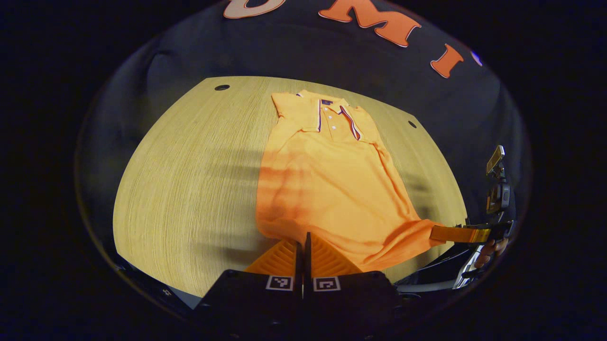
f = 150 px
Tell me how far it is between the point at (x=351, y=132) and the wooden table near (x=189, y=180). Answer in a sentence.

I get 0.387 m.

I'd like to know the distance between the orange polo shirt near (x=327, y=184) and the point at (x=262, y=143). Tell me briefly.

Looks like 0.156 m.

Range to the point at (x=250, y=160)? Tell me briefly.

0.261 m or so.

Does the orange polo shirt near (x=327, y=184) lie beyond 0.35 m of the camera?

no

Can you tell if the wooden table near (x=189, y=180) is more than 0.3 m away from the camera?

no

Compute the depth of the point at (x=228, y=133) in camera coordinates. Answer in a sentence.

Its depth is about 0.289 m.

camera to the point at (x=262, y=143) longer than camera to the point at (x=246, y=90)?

no

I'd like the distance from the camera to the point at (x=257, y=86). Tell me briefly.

0.443 m.

